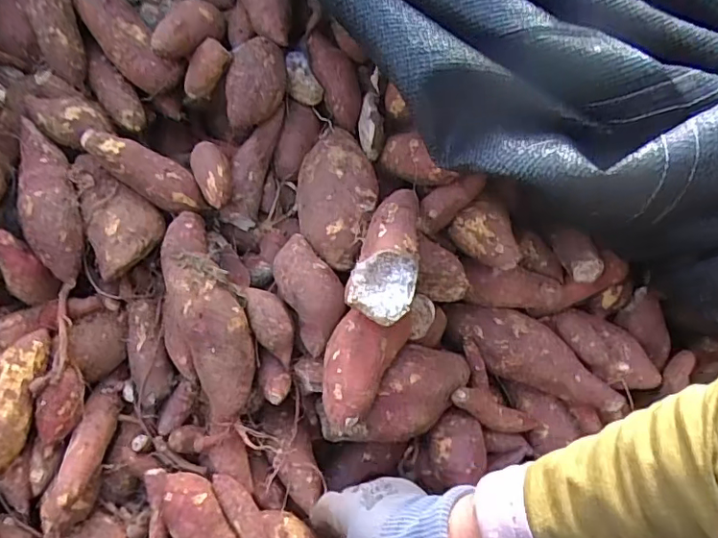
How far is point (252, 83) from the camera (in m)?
0.54
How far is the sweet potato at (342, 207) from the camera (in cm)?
55.4
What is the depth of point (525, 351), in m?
0.56
